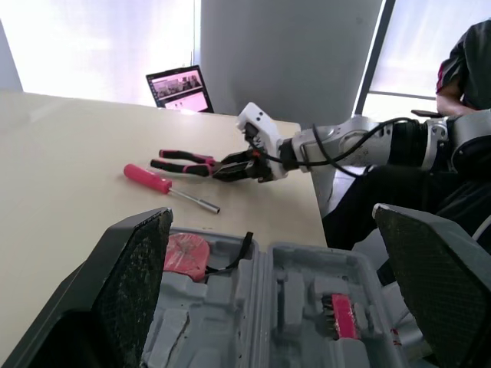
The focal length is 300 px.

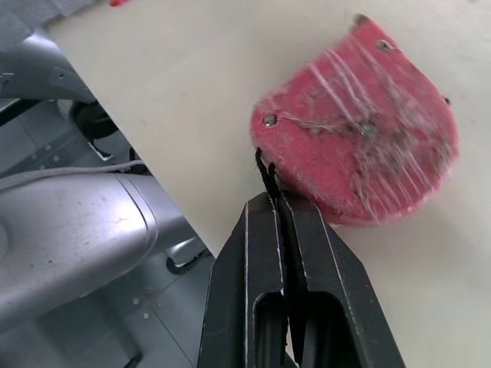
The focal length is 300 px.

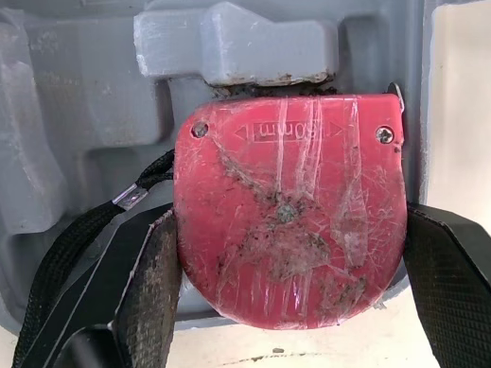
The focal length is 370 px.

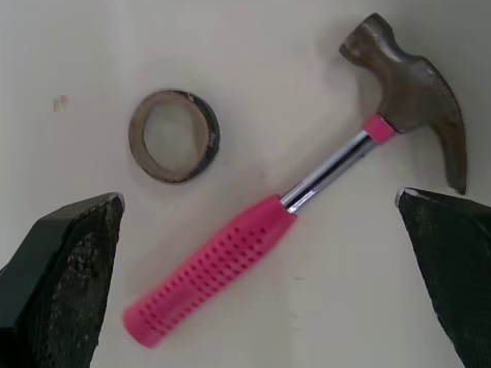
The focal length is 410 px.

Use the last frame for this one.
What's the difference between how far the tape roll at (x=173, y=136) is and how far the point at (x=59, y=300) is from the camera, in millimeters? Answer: roughly 120 millimetres
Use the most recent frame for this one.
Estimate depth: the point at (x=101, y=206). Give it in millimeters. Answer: roughly 87 millimetres
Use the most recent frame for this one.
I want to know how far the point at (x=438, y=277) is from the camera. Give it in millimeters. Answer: roughly 89 millimetres
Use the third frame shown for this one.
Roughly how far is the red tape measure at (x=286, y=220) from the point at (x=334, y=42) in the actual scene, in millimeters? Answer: roughly 45 millimetres
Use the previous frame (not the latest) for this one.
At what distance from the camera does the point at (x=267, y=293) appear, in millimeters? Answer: roughly 86 millimetres
